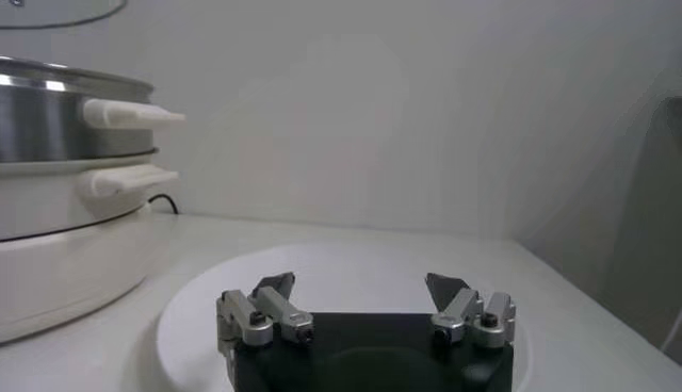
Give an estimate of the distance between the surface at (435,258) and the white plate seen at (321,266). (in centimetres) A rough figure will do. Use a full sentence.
The distance of the surface at (435,258) from the white plate seen at (321,266) is about 20 centimetres.
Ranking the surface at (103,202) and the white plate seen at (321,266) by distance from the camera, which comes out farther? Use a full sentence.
Measured from the camera, the farther of the surface at (103,202) and the white plate seen at (321,266) is the white plate seen at (321,266).
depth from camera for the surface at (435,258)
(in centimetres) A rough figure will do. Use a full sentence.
Looking through the camera, the surface at (435,258) is about 53 centimetres away.
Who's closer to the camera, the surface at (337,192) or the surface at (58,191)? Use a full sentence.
Comparing how far the surface at (337,192) and the surface at (58,191) are from the camera, the nearer is the surface at (58,191).
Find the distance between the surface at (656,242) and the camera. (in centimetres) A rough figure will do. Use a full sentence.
In camera coordinates, the surface at (656,242) has a depth of 62 centimetres.
